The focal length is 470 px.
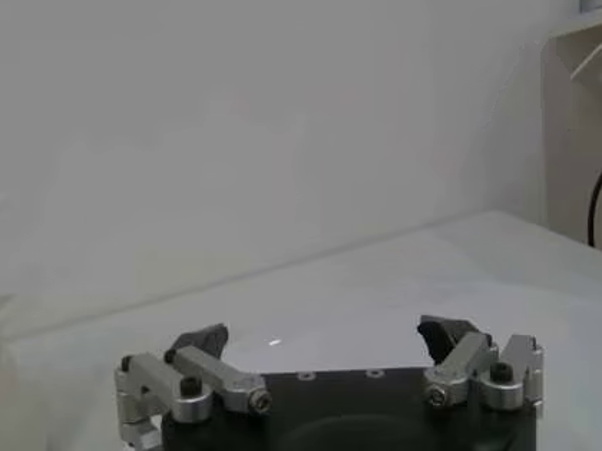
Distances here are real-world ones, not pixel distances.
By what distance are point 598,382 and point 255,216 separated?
446 mm

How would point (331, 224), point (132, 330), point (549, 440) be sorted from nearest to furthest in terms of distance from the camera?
point (549, 440) → point (132, 330) → point (331, 224)

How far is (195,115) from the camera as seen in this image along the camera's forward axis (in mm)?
598

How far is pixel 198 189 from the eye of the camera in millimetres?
622

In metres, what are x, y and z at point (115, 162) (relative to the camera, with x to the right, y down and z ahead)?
(-0.240, -0.082, 0.607)

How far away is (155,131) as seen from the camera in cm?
60.0

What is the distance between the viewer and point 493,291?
377 mm

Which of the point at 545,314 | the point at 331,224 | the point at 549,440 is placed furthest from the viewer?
the point at 331,224

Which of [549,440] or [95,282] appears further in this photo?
[95,282]

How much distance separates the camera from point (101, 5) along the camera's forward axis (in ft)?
1.844

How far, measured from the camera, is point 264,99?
1.953 ft

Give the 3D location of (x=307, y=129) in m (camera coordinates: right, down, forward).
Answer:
(0.008, -0.123, 0.607)

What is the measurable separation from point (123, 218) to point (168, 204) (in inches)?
2.49

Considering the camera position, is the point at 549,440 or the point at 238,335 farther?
the point at 238,335

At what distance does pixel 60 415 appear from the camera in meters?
0.400

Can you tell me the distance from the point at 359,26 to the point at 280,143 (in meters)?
0.173

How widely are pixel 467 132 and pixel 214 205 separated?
34.6cm

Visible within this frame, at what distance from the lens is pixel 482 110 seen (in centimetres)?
60.7

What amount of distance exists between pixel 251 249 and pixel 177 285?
117 millimetres

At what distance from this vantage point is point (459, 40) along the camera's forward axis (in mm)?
584

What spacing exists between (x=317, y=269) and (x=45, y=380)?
0.323 m

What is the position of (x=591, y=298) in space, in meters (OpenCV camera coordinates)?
(0.220, 0.055, 0.358)

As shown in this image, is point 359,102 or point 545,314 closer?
point 545,314
